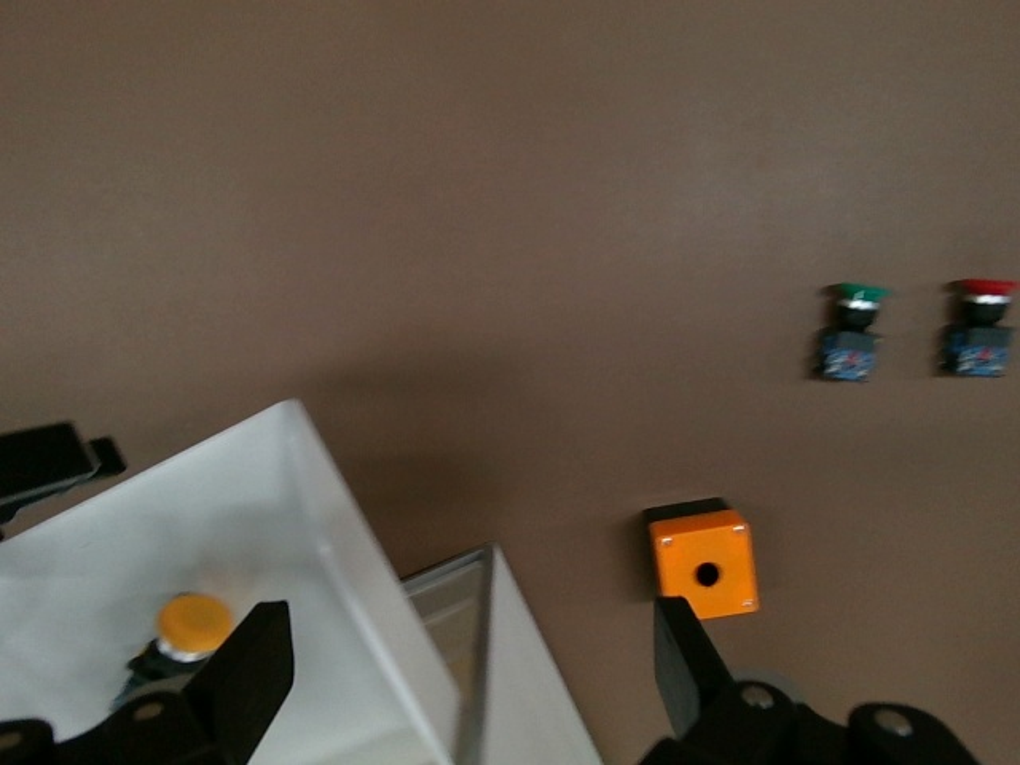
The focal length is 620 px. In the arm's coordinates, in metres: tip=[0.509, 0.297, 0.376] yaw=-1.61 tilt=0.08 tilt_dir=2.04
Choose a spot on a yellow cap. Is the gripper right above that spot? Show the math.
Yellow cap: at (196, 622)
Spot straight below the gripper: (526, 386)
Gap right in the image: about -0.170 m
Gap up in the image: about -0.090 m
Image right, in the arm's axes = (cos(yaw), sin(yaw)) = (cos(-1.61), sin(-1.61)) = (-0.039, -0.999)
Image up, in the arm's axes = (-sin(yaw), cos(yaw)) = (0.999, -0.039)
Move = gap right * image right + gap up * image up = -0.170 * (-0.039, -0.999) + (-0.090) * (0.999, -0.039) = (-0.083, 0.173) m
Target = tip + move = (0.509, 0.297) + (-0.083, 0.173) = (0.426, 0.470) m
Length of the move = sqrt((-0.083)^2 + 0.173^2) = 0.192 m
Lined up (within 0.02 m)? 0.192 >= 0.02, so no
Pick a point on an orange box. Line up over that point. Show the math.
Orange box: at (703, 553)
Spot straight below the gripper: (526, 386)
Gap right in the image: about 0.144 m
Gap up in the image: about -0.129 m
Image right, in the arm's axes = (cos(yaw), sin(yaw)) = (cos(-1.61), sin(-1.61)) = (-0.039, -0.999)
Image up, in the arm's axes = (-sin(yaw), cos(yaw)) = (0.999, -0.039)
Move = gap right * image right + gap up * image up = 0.144 * (-0.039, -0.999) + (-0.129) * (0.999, -0.039) = (-0.134, -0.139) m
Target = tip + move = (0.509, 0.297) + (-0.134, -0.139) = (0.375, 0.158) m
Length of the move = sqrt((-0.134)^2 + (-0.139)^2) = 0.193 m
Lined up before moving (within 0.02 m)? 0.193 >= 0.02, so no
